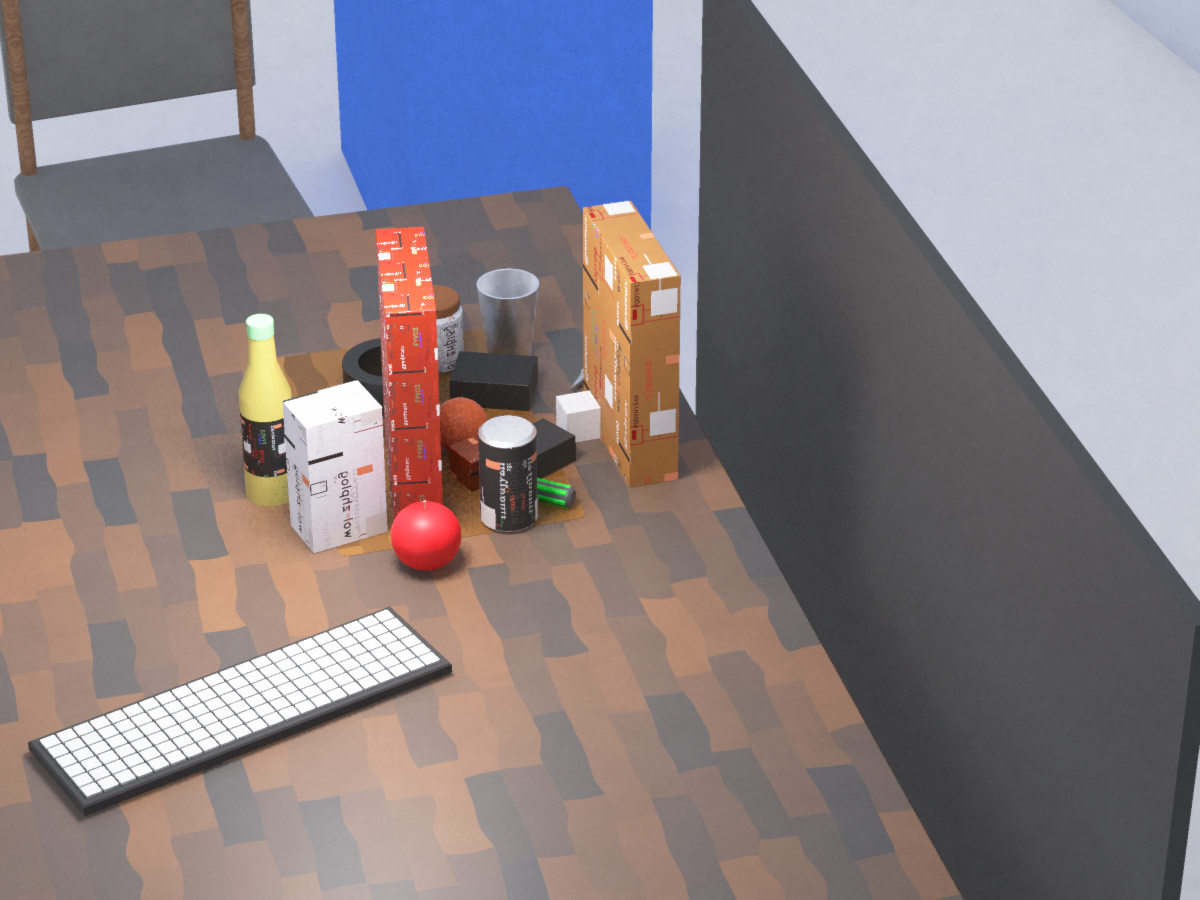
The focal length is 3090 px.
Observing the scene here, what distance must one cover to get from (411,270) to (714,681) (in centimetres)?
57.8

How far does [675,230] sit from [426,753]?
9.584ft

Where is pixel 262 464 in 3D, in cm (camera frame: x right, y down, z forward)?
(-38.9, 1.7, 355.6)

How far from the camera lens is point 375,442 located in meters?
3.469

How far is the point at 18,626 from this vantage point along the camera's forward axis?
11.104 feet

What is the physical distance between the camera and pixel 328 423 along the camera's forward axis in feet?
11.235

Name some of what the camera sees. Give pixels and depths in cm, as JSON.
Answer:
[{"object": "keyboard", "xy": [237, 710], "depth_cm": 322.7}]

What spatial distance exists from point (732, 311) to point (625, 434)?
2.293 feet

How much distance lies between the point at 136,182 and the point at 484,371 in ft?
5.191

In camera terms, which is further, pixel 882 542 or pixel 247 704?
pixel 882 542

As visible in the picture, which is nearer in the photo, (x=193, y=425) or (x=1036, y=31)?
(x=193, y=425)

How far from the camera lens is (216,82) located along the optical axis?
206.56 inches

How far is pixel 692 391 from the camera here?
5490mm

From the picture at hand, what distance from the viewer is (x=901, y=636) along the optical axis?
371.7cm

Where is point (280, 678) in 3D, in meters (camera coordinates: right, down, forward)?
(-0.339, 0.242, 3.275)

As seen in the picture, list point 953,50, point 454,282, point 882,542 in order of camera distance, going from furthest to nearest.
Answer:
point 953,50 → point 454,282 → point 882,542

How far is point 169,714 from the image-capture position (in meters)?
3.227

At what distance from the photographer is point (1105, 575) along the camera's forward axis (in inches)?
119.93
